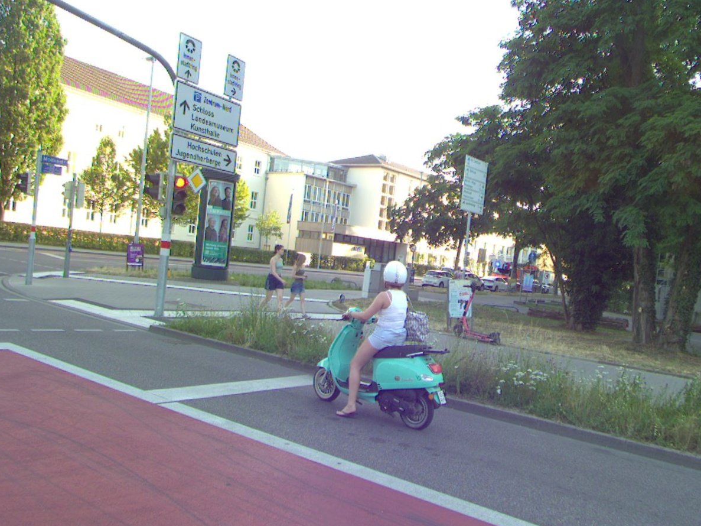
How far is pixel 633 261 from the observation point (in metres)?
19.2

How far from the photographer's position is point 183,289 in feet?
64.9

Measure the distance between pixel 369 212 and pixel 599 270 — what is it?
195 ft

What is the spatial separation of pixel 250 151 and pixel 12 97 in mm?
37829

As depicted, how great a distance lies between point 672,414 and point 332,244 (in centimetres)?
5834

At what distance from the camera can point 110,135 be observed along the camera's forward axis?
58330 millimetres

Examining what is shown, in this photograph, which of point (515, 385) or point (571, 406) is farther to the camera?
point (515, 385)

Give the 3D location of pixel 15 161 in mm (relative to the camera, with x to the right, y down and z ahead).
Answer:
(-21097, -6170, 37917)

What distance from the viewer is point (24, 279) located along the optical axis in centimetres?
1824

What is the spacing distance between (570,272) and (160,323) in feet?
46.0

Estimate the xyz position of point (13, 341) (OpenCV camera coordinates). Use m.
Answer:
(-4.70, 1.06, 8.34)

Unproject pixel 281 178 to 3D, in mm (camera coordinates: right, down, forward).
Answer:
(-8833, -10401, 75855)

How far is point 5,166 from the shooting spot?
41.4 metres

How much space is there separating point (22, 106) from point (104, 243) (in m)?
9.75

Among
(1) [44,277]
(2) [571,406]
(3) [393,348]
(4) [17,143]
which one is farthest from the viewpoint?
(4) [17,143]

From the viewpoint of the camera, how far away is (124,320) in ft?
39.8

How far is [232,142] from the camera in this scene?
541 inches

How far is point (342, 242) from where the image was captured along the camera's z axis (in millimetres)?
65840

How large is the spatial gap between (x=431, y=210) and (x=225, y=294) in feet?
79.1

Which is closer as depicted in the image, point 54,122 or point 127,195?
point 54,122

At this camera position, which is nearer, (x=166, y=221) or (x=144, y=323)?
(x=144, y=323)

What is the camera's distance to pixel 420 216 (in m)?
41.7

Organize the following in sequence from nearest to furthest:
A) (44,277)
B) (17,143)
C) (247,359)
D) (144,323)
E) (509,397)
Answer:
(509,397), (247,359), (144,323), (44,277), (17,143)
